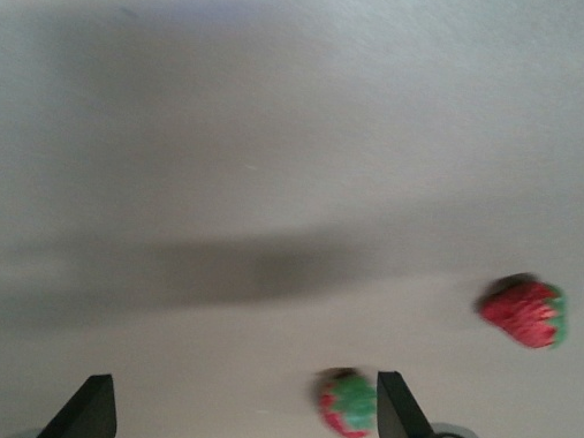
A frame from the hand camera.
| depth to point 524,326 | 21.0 cm |
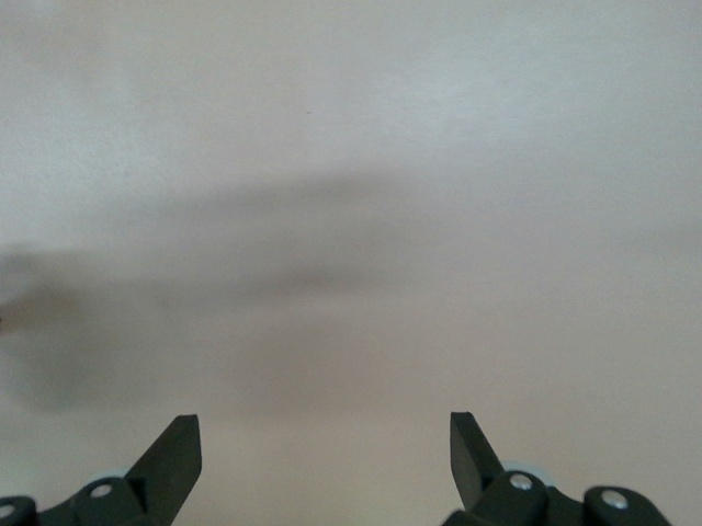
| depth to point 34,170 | 52.3 cm |
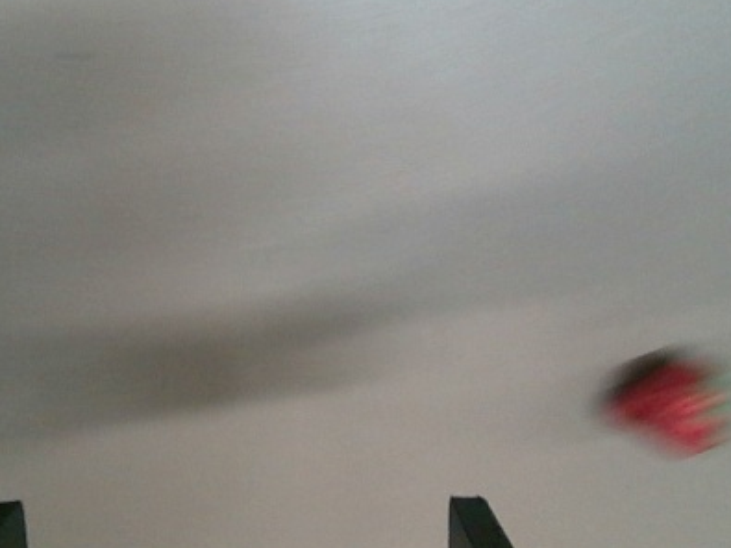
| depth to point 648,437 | 27.8 cm |
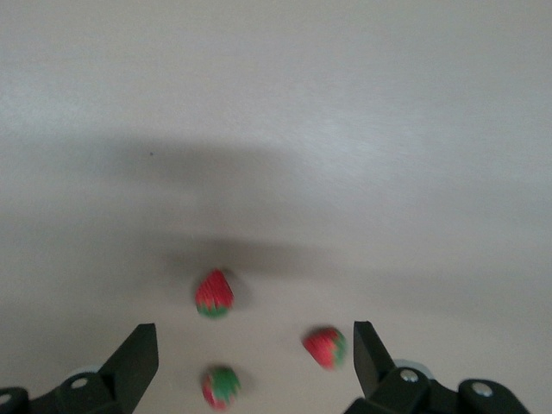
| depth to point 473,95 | 26.6 cm |
